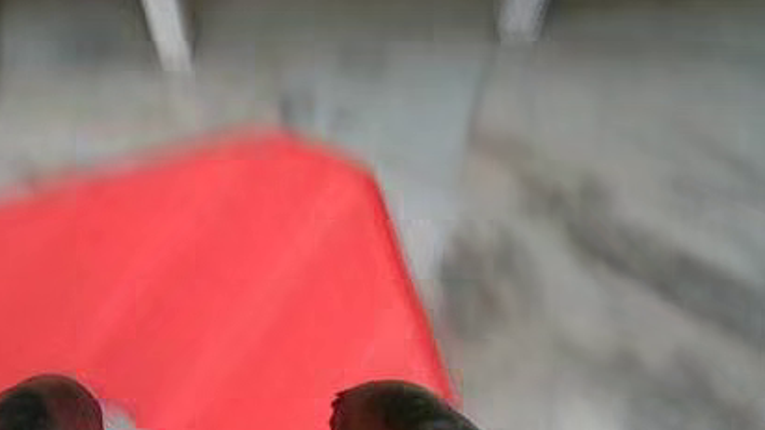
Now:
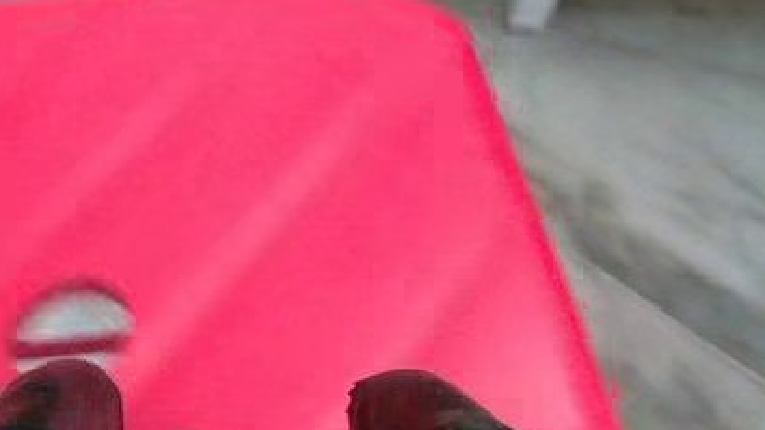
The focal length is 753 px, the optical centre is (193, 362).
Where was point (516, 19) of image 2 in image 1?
[506, 31]
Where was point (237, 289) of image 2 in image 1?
[212, 402]
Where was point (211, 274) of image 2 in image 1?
[194, 392]
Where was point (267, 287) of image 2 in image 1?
[233, 399]
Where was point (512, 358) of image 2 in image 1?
out of view
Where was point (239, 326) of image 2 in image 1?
out of view
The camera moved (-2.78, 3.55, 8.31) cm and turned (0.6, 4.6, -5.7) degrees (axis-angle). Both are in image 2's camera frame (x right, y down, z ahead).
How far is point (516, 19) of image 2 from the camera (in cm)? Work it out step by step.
Same point in image 1: (506, 31)
Lens distortion: small
Without the rotation = (506, 31) rotated by (-0.6, -4.6, 5.7) degrees = (466, 79)
Disparity in y = 79 - 19 = 60 px
Pixels from centre = 79 - 362 = -283 px
Depth = (focal length * move down - pixels from centre * move ahead) / disparity = (753 * 3.55 - (-283) * 8.31) / 60 = (2673.15 - (-2351.73)) / 60 = 5024.88 / 60 = 83.7 cm
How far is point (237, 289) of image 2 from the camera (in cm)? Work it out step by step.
Same point in image 1: (212, 402)
Lens distortion: small
Without the rotation = (212, 402) rotated by (-0.6, -4.6, 5.7) degrees = (147, 409)
Disparity in y = 409 - 289 = 120 px
Pixels from centre = 409 - 362 = 47 px
Depth = (focal length * move down - pixels from centre * move ahead) / disparity = (753 * 3.55 - 47 * 8.31) / 120 = (2673.15 - 390.57) / 120 = 2282.58 / 120 = 19.0 cm
